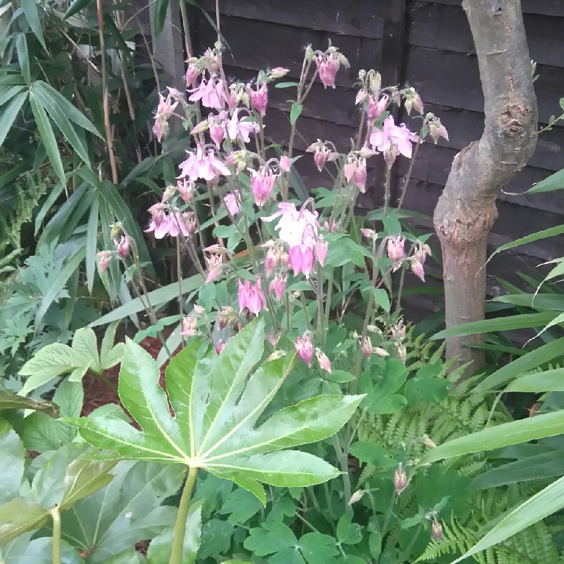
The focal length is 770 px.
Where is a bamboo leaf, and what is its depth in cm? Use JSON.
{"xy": [496, 325], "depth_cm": 113.9}
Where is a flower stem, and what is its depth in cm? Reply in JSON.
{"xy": [387, 190], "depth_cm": 90.6}
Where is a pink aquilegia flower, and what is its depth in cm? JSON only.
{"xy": [393, 140], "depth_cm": 88.0}
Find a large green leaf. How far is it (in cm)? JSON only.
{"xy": [221, 415], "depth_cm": 70.5}
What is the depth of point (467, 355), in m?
1.313
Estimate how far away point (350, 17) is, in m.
1.427
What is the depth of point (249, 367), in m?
0.717
